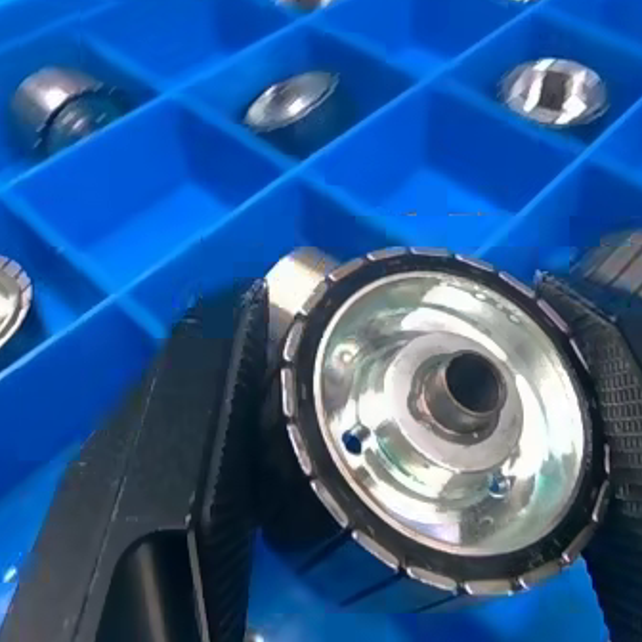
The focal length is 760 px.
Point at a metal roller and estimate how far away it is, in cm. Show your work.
Position in the image: (436, 472)
Edge pixels: (435, 253), (435, 606)
Apparent size = 606 − 253 = 353 px
Physical size ≈ 3.7 cm
Depth = focal length × physical size / apparent size = 760 × 3.7 / 353 = 8.0 cm
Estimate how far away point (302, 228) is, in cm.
20.4
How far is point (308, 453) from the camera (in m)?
0.072
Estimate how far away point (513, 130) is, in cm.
21.3
